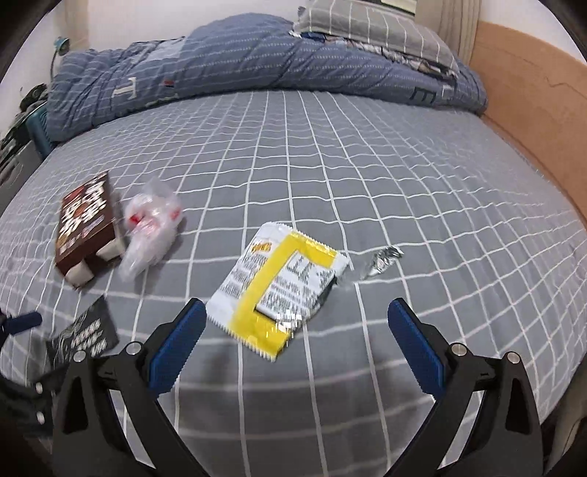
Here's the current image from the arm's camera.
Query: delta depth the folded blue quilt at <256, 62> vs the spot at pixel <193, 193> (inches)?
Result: 10.5 inches.
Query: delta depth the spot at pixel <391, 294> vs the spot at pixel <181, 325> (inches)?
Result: 4.0 inches.
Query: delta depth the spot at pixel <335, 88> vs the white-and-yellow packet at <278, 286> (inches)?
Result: 17.9 inches.
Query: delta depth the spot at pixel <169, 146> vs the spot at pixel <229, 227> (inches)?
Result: 5.5 inches.
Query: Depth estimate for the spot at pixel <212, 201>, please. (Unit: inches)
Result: 9.8 inches.
